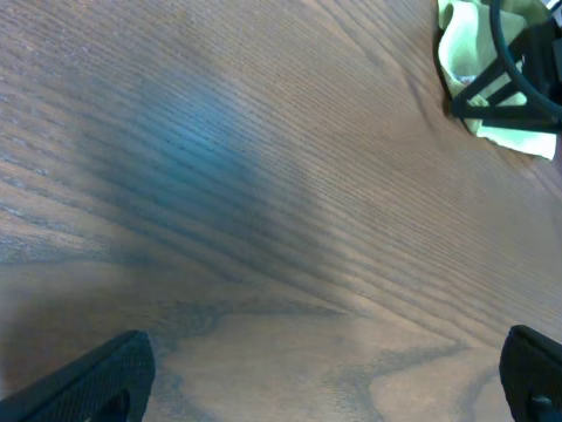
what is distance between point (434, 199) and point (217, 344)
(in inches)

7.5 in or so.

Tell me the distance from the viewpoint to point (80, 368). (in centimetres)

Looks like 7.7 cm.

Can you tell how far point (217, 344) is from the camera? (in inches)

Looks like 6.7 in.

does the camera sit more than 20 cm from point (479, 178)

Yep

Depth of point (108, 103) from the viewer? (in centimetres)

Maybe 17.0 cm.

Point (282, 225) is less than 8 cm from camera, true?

Nope

